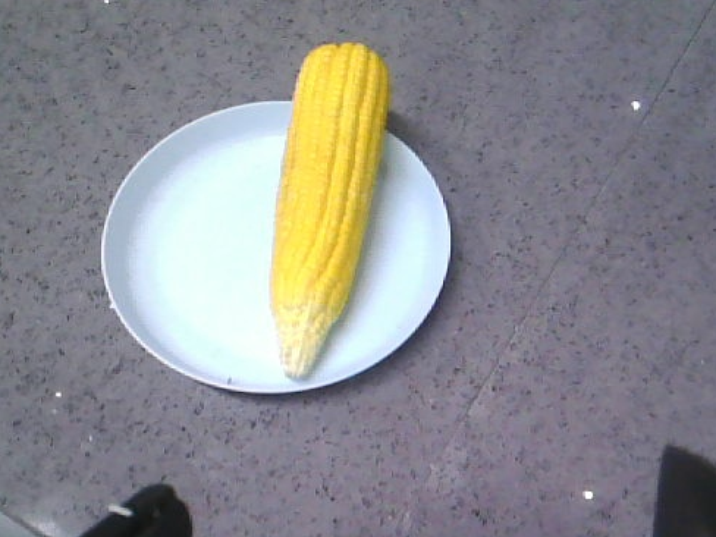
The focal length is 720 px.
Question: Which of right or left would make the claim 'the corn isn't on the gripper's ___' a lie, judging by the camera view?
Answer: Left.

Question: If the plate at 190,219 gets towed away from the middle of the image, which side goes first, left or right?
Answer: Left.

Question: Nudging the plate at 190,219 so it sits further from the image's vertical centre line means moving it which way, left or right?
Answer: Left.

